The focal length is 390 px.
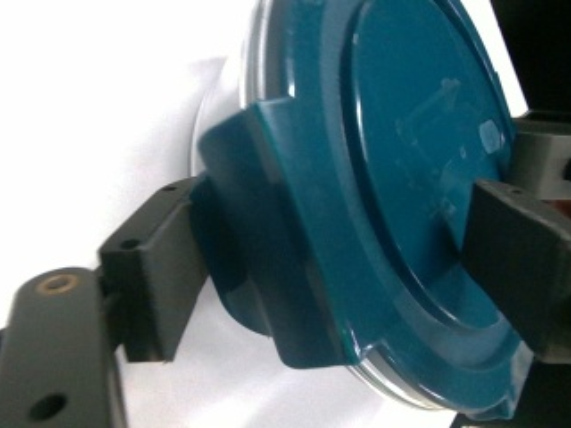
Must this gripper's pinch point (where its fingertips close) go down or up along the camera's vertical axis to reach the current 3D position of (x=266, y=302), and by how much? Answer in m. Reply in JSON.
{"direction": "down", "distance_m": 0.021}

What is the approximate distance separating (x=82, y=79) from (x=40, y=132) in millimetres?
21

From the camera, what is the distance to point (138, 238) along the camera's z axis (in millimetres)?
70

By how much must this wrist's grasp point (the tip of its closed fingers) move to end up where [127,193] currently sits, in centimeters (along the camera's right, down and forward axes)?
(-5.9, -0.1, 1.0)

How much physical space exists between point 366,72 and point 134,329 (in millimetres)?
68

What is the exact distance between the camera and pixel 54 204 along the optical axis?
0.104 metres

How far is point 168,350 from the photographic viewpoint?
74 millimetres

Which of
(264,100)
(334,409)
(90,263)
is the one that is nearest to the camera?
(264,100)

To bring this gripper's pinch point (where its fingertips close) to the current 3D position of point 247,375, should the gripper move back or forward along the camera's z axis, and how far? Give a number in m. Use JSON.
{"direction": "forward", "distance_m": 0.022}

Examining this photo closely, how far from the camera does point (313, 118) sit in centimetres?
6.8

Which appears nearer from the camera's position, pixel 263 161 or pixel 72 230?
pixel 263 161

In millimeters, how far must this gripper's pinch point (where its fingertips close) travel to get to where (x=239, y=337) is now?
59

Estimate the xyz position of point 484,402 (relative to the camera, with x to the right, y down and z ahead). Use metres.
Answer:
(0.050, 0.047, 0.093)

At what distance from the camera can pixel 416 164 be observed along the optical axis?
8.9cm

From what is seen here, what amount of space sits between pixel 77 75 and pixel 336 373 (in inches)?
5.44

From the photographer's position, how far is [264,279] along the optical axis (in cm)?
7.0

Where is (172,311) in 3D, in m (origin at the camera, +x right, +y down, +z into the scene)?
(-0.022, 0.019, 0.077)

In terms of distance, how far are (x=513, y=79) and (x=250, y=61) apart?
1.620 feet

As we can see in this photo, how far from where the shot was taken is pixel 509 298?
0.251 ft

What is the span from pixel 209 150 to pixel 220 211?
12mm

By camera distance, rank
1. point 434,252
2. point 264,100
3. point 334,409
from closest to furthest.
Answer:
point 264,100, point 434,252, point 334,409

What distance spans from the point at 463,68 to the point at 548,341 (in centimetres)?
9.2

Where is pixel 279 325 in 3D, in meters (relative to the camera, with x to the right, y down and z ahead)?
(-0.001, 0.022, 0.076)

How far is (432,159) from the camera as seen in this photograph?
98mm

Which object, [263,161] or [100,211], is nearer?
[263,161]

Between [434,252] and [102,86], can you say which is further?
[102,86]

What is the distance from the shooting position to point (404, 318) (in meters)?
0.080
